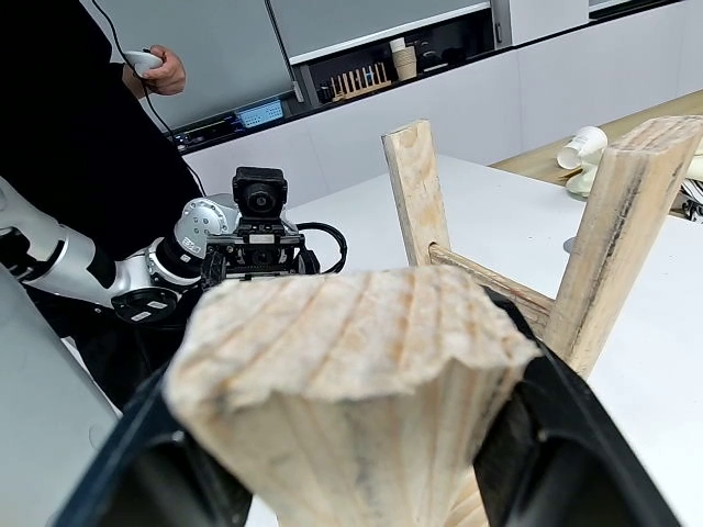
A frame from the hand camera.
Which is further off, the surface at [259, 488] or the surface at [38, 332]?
the surface at [38, 332]
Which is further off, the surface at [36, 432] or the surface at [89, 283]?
the surface at [89, 283]
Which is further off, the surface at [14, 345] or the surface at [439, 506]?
the surface at [14, 345]
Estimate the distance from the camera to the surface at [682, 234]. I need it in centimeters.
42.6 centimetres
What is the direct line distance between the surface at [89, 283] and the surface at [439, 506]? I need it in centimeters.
44.0 centimetres
